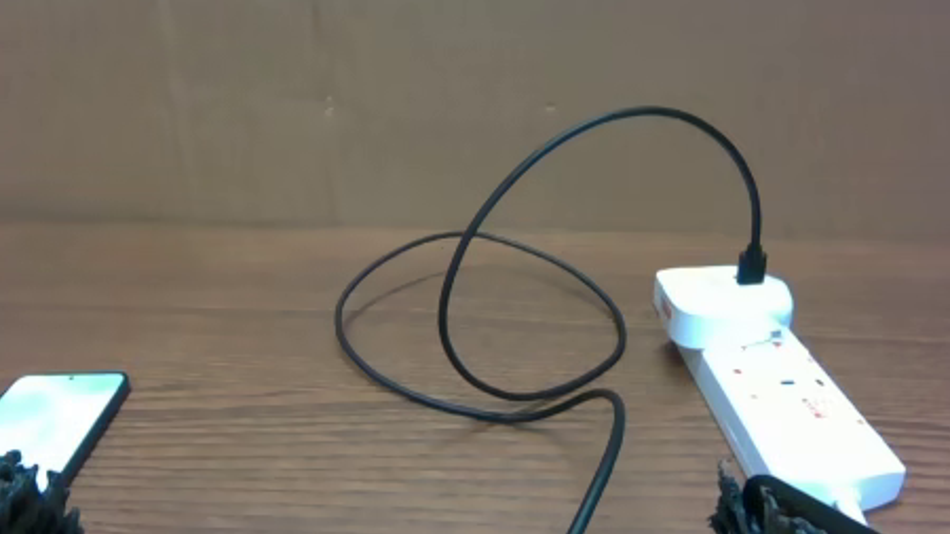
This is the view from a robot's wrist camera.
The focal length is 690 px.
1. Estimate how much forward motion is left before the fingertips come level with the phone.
0.245 meters
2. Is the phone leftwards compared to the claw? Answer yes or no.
Yes
